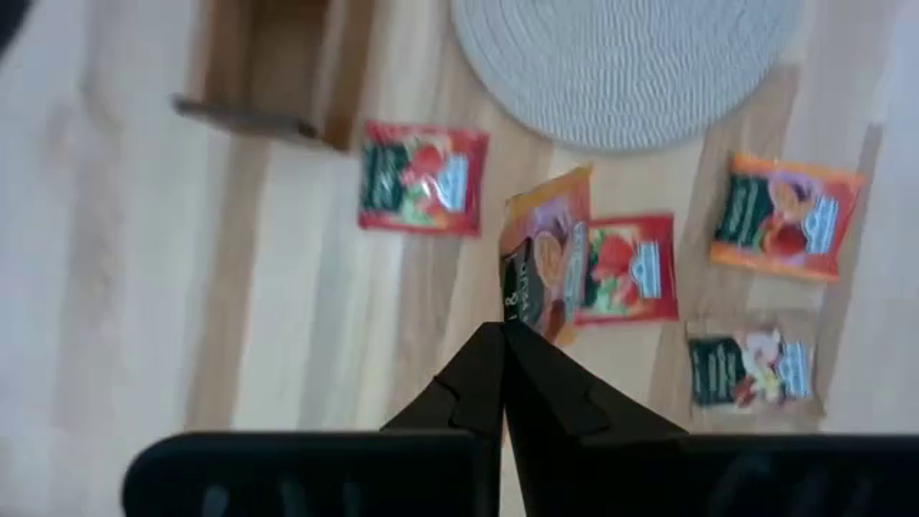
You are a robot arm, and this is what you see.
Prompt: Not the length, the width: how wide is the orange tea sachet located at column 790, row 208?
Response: Approx. 7 centimetres

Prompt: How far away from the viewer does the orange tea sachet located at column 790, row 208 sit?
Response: Approx. 27 centimetres

